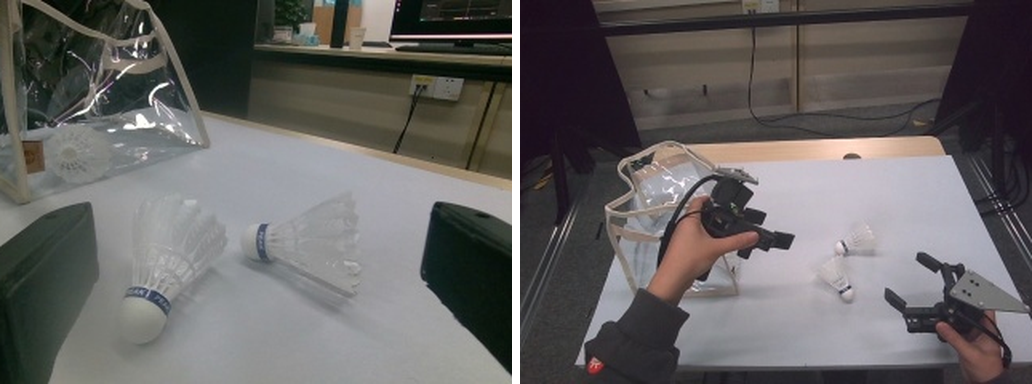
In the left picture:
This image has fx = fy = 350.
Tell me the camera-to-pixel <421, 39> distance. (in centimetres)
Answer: 146.2
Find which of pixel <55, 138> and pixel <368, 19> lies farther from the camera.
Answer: pixel <368, 19>
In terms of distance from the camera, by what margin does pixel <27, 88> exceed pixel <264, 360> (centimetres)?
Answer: 14.3
